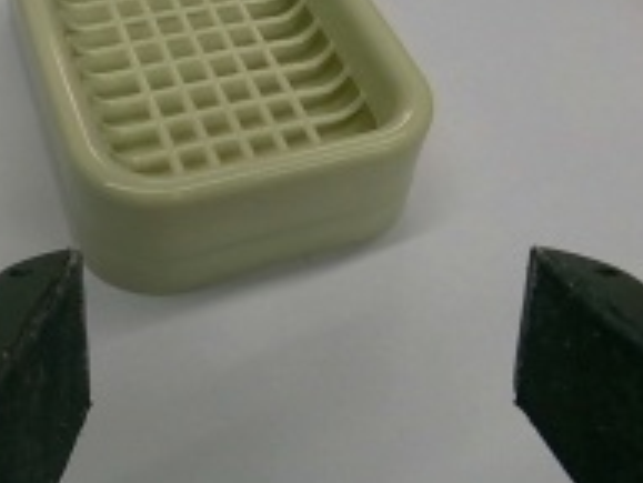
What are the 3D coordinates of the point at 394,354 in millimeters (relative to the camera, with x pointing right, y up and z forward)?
(16, -26, 167)

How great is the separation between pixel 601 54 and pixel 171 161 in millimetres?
149

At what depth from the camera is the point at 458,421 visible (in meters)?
0.16

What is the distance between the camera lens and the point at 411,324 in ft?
0.57

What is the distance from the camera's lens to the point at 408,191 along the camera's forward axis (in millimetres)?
197

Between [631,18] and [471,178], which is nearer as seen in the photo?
[471,178]

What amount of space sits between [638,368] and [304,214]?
0.307ft

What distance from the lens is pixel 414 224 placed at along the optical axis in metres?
0.19

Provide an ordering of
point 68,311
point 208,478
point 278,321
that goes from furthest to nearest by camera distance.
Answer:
1. point 278,321
2. point 208,478
3. point 68,311

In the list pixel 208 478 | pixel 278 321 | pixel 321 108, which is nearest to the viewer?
pixel 208 478

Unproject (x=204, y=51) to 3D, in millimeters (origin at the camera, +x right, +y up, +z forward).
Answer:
(-32, 51, 195)

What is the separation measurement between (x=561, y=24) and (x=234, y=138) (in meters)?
0.13

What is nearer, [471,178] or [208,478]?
[208,478]

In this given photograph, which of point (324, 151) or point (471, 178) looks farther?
point (471, 178)

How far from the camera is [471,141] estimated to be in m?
0.21

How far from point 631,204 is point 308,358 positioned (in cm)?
10.3

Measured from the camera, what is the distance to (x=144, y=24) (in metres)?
0.20

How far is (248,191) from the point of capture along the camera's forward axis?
151 mm

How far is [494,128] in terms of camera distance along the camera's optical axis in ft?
0.71

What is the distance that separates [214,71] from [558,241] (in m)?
0.10

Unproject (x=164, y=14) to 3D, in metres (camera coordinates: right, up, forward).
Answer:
(-0.044, 0.063, 0.198)

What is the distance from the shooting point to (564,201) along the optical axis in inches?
8.01

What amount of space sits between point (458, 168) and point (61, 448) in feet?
0.47
